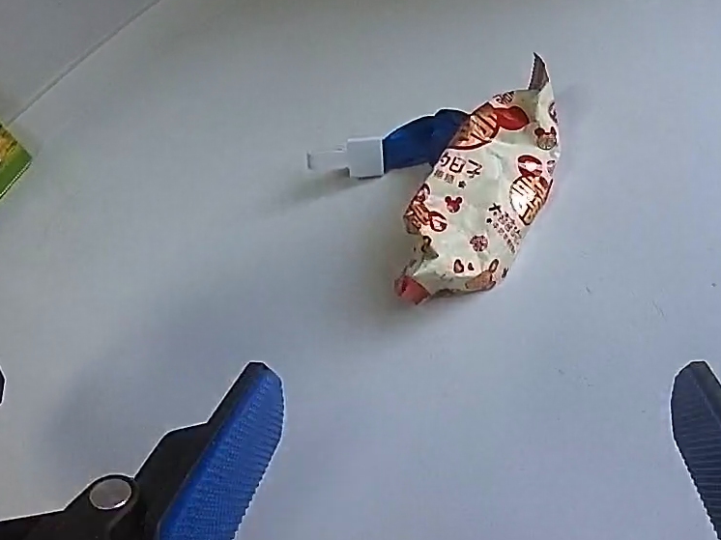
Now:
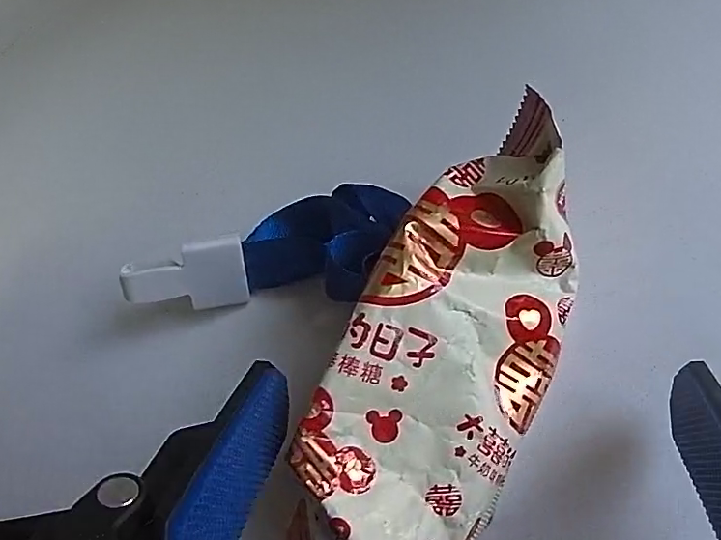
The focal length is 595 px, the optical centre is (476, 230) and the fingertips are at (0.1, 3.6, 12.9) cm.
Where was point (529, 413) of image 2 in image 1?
[528, 213]
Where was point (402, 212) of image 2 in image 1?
[469, 114]
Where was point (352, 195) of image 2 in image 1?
[445, 115]
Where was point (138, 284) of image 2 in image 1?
[318, 159]
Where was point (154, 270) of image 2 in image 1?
[327, 152]
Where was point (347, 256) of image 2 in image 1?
[441, 141]
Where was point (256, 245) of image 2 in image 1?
[390, 142]
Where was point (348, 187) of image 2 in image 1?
[443, 111]
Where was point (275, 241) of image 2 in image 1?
[402, 140]
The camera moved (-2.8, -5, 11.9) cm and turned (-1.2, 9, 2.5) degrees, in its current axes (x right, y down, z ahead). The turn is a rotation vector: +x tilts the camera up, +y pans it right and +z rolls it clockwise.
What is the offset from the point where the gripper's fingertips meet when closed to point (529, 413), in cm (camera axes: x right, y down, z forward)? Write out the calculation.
Same point in image 1: (528, 213)
Lens distortion: small
Without the rotation = (528, 213) rotated by (1.2, -9, -2.5) degrees = (433, 200)
Shift in y = 200 - 413 = -213 px
Pixels from centre = 200 - 230 = -30 px
Depth = (focal length · move down - pixels from centre · move ahead) / shift = (595 · (-5) - (-30) · 11.9) / (-213) = (-2975 - (-357)) / (-213) = -2618 / (-213) = 12.3 cm
Right of the camera = (x - centre x) · depth / focal length = (529 - 476) · 12.3 / 595 = 1.1 cm
Down from the camera = (y - centre y) · depth / focal length = (413 - 230) · 12.3 / 595 = 3.8 cm
From the fingertips = (right, down, depth) - fingertips = (1.1, 3.8, 12.3) - (0.1, 3.6, 12.9) = (1.0, 0.2, -0.6) cm
Between the fingers? yes
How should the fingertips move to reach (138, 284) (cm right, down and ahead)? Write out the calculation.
Same point in image 1: (318, 159)
Lens distortion: too large to triangulate
Estimated depth ≈ 14.2 cm
Right of the camera ≈ -9.2 cm
Down from the camera ≈ 1.5 cm
From the fingertips = (right, down, depth) - fingertips = (-9.2, 1.5, 14.2) - (0.1, 3.6, 12.9) = (-9.3, -2.1, 1.3) cm
Between the fingers? no
